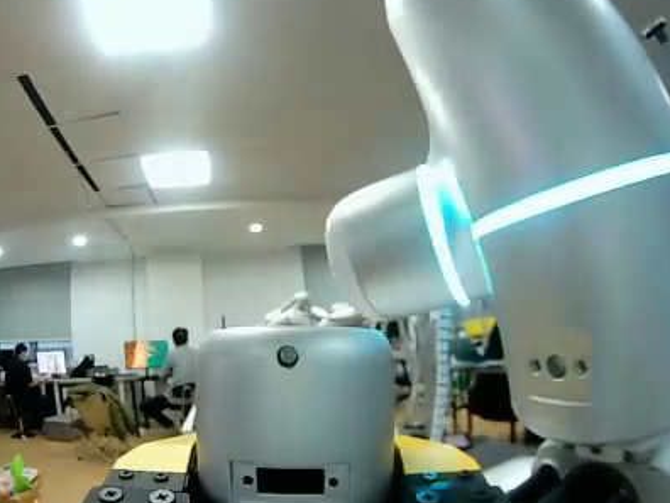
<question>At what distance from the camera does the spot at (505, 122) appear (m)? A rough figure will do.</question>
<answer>0.09 metres</answer>
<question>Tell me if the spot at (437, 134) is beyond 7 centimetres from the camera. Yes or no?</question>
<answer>yes</answer>
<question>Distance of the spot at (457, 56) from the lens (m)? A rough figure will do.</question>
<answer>0.10 metres</answer>
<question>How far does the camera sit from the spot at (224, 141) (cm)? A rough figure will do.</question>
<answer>273 centimetres</answer>
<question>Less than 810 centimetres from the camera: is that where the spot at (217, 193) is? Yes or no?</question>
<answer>yes</answer>
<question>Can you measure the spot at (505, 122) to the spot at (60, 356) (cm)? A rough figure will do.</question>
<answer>542 centimetres</answer>
